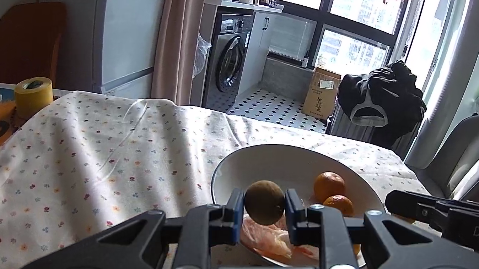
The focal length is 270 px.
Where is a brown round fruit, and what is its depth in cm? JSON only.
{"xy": [263, 195], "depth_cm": 13.7}
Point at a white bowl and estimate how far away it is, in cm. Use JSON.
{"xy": [291, 166], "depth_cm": 36.1}
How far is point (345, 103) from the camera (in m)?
1.22
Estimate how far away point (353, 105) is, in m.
1.21
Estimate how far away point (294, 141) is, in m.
0.48
